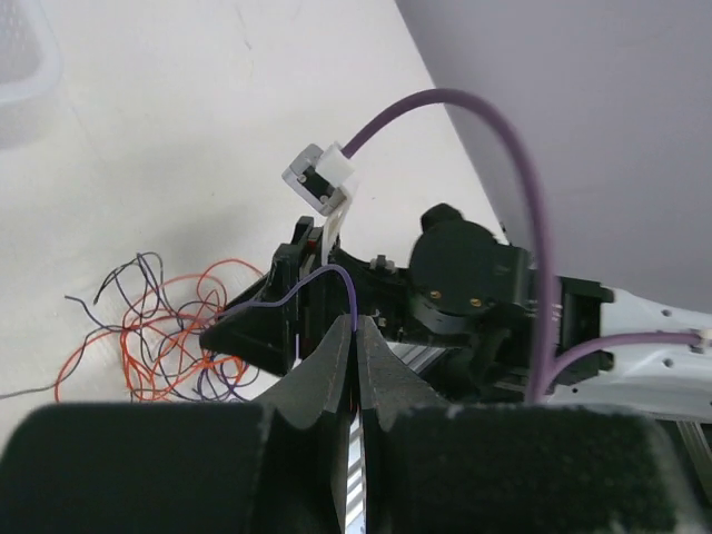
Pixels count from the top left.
Prompt: how far away is the spot at (398, 230) from the camera in this shot
Tell me briefly.
Response: Roughly 60.1 cm.

Prompt: how far away is the spot at (342, 395) from the camera in this shot
Tell me briefly.
Response: Roughly 8.2 cm.

Prompt: how far away is the spot at (431, 61) from the camera in this shot
Tell me briefly.
Response: Roughly 76.6 cm.

Prompt: how far away is the spot at (118, 460) from the camera in this shot
Tell me briefly.
Response: Roughly 3.2 cm.

Prompt: how far away is the spot at (19, 37) from the camera in this shot
Tell me briefly.
Response: Roughly 33.1 cm.

